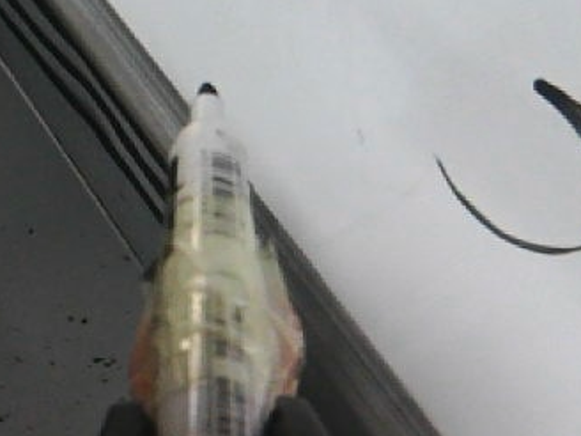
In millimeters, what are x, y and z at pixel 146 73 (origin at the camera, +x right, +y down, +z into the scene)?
(-50, -50, 296)

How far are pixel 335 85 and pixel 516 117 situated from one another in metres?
0.054

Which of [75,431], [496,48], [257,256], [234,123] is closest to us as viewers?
[257,256]

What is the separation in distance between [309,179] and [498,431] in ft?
0.301

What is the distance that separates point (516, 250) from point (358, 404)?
7.1 cm

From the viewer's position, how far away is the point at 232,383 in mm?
110

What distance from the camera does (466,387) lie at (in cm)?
25.6

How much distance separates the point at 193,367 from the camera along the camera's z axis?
11.1 centimetres

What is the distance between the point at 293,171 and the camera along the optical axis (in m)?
0.272

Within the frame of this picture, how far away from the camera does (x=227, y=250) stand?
0.428 ft

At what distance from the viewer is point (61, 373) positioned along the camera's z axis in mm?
1077

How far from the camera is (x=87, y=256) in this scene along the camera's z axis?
1134 millimetres

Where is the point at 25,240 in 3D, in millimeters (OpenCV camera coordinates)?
(-353, 29, 1131)

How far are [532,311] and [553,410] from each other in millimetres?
28

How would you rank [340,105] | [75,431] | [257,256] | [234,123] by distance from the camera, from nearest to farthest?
[257,256], [340,105], [234,123], [75,431]

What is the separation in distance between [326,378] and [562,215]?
9.0 cm

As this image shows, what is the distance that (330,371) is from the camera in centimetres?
27.5

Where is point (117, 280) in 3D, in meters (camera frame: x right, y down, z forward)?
(-0.228, 0.083, 1.127)

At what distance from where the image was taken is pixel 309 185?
0.270 m

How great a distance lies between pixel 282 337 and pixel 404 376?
0.481 ft

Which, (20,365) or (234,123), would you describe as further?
(20,365)

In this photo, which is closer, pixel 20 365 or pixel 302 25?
pixel 302 25
